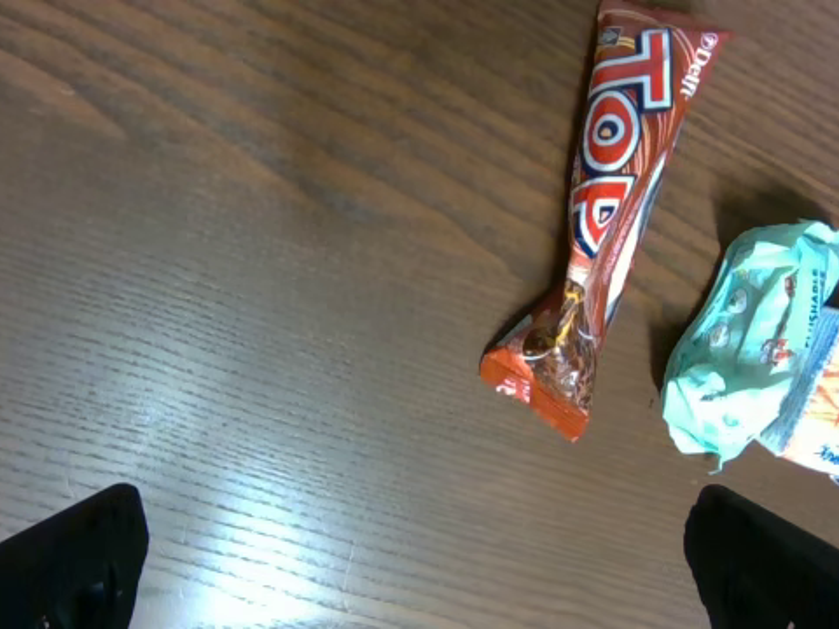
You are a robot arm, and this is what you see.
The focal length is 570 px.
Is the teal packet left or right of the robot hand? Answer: Right.
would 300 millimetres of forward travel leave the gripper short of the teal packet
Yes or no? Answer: No.
